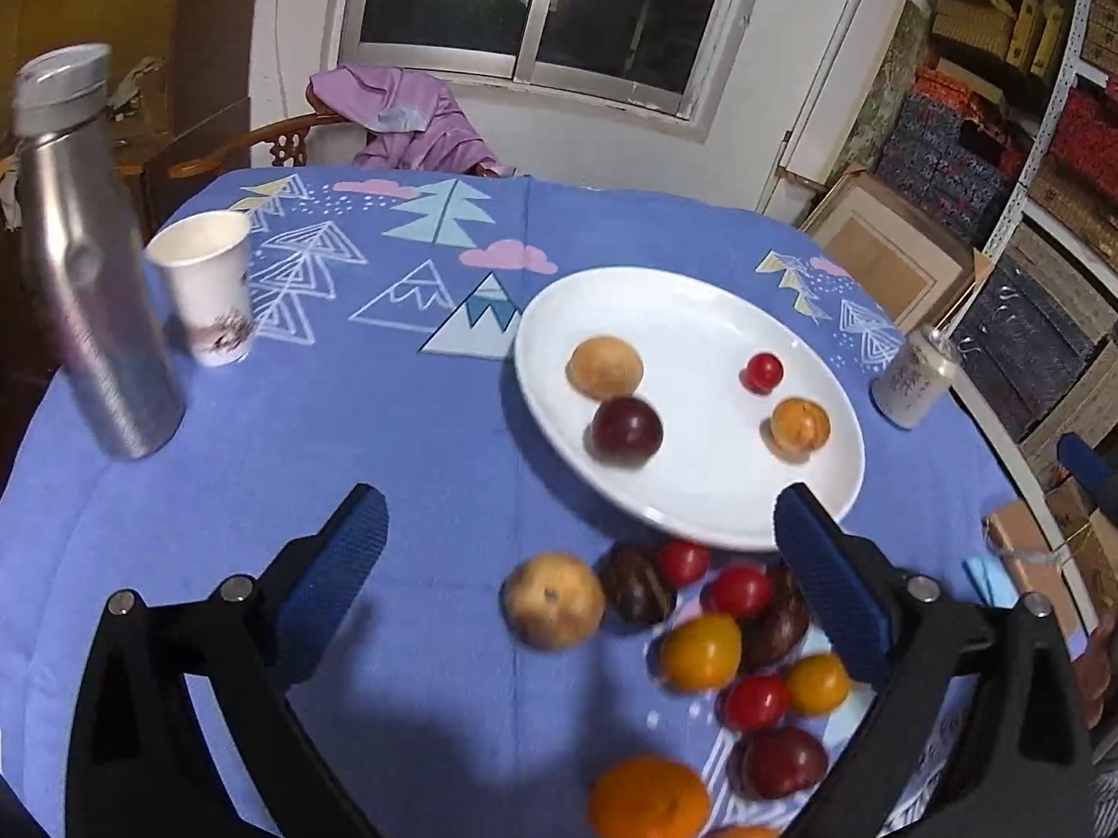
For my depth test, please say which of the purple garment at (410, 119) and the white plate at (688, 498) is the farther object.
The purple garment
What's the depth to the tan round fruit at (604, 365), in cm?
29.4 centimeters
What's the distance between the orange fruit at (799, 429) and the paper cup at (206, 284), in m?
0.382 meters
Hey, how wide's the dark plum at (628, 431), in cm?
4.0 centimeters
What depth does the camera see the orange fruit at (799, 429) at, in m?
0.289 meters
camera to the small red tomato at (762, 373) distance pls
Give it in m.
0.339 meters
